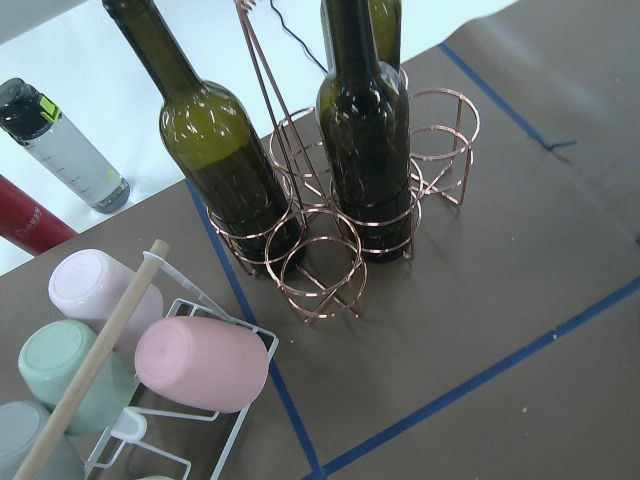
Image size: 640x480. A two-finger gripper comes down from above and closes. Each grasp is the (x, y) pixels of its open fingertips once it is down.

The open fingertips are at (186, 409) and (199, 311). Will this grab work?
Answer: Yes

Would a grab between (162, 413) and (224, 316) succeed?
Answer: Yes

